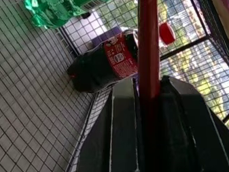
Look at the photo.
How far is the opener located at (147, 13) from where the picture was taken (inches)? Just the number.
3.2
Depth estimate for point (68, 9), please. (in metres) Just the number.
0.347
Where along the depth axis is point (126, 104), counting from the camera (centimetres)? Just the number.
7.5
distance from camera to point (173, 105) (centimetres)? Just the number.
7.4
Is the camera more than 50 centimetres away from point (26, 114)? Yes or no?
No
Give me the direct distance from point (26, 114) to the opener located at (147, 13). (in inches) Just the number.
9.2
